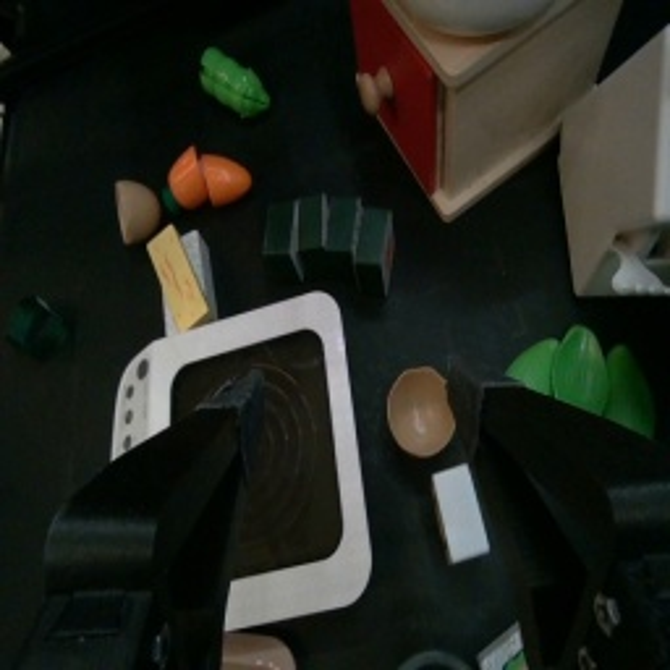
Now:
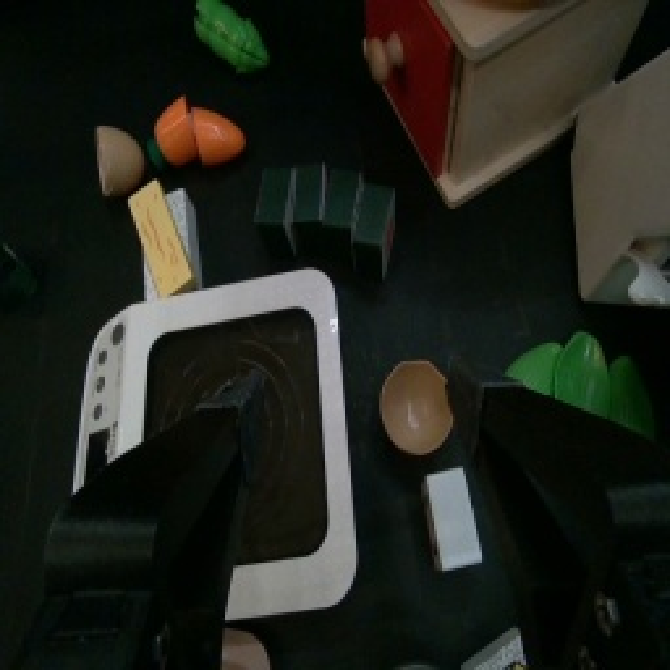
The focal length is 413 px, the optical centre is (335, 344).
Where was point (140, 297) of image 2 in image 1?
[161, 333]
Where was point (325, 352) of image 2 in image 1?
[333, 368]
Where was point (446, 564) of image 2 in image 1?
[455, 557]
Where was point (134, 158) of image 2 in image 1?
[151, 206]
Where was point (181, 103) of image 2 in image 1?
[192, 152]
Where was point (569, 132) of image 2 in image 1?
[555, 138]
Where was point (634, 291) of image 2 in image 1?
[617, 282]
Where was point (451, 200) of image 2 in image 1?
[446, 213]
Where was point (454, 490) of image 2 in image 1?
[459, 486]
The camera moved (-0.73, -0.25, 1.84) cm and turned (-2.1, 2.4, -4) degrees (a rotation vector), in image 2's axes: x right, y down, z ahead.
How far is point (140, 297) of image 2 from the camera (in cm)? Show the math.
Same point in image 1: (161, 333)
Lens distortion: small, but non-square pixels can throw off triangulation
Depth by eye ≈ 32.7 cm
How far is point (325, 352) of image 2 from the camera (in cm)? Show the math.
Same point in image 1: (333, 368)
Lens distortion: small
With the camera's turn undone = (333, 368) rotated by (2.1, -2.4, 4) degrees = (315, 352)
Shift in x = 315 − 325 = -10 px
Pixels from centre = 315 − 335 = -20 px
Depth = (focal length × move right − pixels from centre × move ahead) ÷ shift = (413 × (-0.73) − (-20) × 1.84) ÷ (-10) = (-301.49 − (-36.8)) ÷ (-10) = -264.69 ÷ (-10) = 26.5 cm
